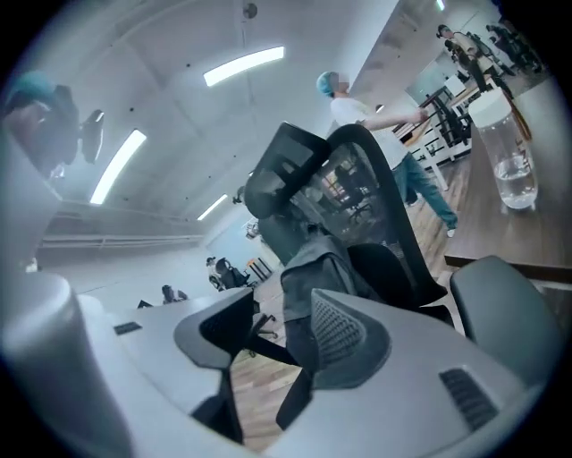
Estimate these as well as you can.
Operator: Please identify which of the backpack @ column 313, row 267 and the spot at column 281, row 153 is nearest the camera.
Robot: the backpack @ column 313, row 267
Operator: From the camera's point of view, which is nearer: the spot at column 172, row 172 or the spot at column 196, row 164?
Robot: the spot at column 172, row 172
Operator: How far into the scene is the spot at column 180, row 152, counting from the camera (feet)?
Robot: 8.0 feet
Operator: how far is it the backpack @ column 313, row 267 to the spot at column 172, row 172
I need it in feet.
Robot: 13.1 feet
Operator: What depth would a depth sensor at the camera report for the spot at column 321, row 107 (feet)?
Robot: 8.2 feet
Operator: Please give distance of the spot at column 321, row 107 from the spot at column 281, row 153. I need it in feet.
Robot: 11.2 feet
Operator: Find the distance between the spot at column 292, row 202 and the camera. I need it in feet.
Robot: 1.5 feet
